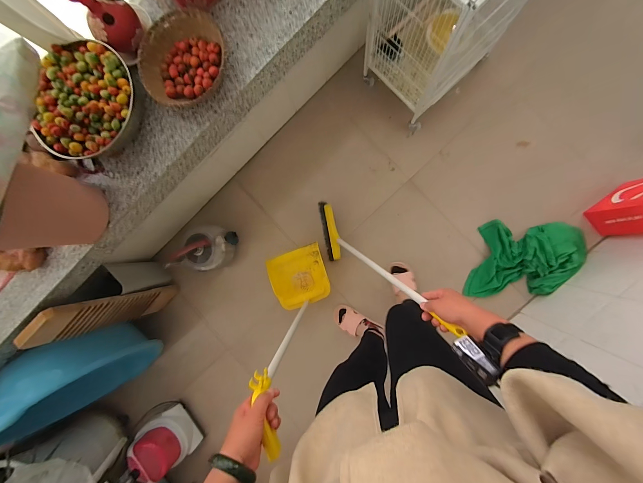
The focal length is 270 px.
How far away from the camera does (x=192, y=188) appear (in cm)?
125.2

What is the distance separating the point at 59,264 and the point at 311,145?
1.047m

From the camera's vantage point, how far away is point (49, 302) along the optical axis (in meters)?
0.834

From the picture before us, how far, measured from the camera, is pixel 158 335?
134.0cm

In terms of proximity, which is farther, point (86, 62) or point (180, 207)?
point (180, 207)

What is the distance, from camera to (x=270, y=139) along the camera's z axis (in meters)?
1.370

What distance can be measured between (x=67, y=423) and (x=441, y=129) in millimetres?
2009

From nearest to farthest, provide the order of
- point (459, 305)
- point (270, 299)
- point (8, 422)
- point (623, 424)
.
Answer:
point (623, 424) < point (459, 305) < point (8, 422) < point (270, 299)

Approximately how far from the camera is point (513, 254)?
1181 millimetres

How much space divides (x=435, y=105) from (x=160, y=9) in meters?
1.065

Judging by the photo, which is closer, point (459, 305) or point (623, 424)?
point (623, 424)

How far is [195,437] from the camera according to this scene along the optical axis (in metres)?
1.307

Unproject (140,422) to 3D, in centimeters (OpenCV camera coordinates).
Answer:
(-85.8, 85.8, 129.7)

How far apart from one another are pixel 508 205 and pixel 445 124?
18.90 inches

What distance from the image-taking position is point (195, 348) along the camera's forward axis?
4.714 feet

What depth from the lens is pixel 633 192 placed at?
105.9cm

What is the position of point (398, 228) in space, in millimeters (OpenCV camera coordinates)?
(364, -62, 1290)

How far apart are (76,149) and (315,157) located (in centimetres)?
89.5

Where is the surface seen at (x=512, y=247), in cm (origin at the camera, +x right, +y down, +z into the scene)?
(82.6, 2.5, 118.6)

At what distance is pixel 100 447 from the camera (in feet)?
3.977

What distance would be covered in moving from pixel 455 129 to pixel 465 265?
0.620 m

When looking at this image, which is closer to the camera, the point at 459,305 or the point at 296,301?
the point at 459,305

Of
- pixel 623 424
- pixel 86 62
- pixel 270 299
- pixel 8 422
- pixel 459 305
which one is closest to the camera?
pixel 623 424
